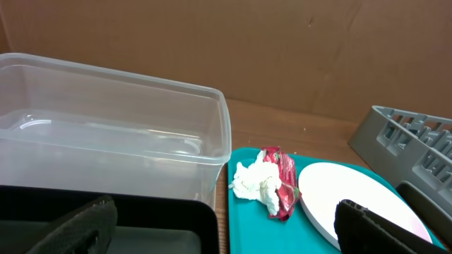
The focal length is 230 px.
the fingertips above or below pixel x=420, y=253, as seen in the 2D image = above
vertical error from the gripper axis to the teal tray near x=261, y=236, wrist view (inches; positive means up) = -6.7
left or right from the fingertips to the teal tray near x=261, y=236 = right
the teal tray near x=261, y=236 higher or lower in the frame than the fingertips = lower
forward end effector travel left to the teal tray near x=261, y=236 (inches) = 4.8
